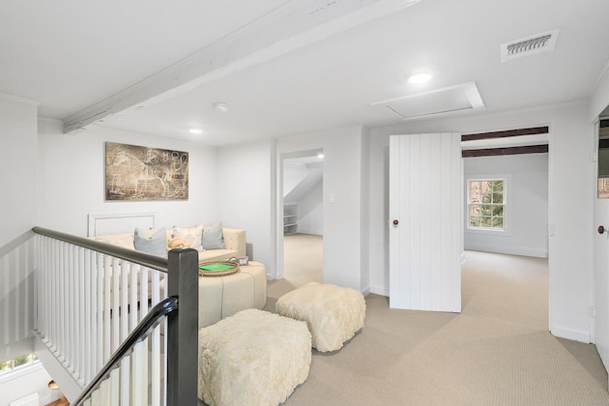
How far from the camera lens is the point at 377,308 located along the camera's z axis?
335 cm

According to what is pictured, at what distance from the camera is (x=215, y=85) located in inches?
90.8

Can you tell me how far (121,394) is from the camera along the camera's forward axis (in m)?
1.26

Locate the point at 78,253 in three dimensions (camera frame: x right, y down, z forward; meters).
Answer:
(-1.51, 0.34, 1.94)

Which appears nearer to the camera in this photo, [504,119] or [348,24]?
[348,24]

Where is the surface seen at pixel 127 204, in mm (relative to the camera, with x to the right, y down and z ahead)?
(-2450, 20, 3991)

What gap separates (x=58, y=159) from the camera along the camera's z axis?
11.1ft

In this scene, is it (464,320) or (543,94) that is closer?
(543,94)

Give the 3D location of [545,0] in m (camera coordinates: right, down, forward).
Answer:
(1.08, -0.91, 1.30)

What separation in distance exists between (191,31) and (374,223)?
9.88ft

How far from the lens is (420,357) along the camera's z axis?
2.34 m

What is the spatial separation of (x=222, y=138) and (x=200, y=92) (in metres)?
1.95

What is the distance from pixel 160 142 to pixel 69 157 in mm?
1148

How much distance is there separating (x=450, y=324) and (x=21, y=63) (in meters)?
4.15

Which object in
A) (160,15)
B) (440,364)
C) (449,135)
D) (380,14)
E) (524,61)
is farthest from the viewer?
(449,135)

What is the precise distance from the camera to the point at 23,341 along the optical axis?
105 inches

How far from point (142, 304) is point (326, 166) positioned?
2.89m

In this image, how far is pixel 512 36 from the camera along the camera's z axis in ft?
5.19

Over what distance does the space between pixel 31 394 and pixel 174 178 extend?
149 inches

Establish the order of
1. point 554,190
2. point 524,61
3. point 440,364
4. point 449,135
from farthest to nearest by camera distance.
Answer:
point 449,135 > point 554,190 > point 440,364 > point 524,61

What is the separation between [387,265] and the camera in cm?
380

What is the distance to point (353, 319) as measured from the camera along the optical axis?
8.46ft

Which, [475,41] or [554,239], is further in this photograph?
[554,239]
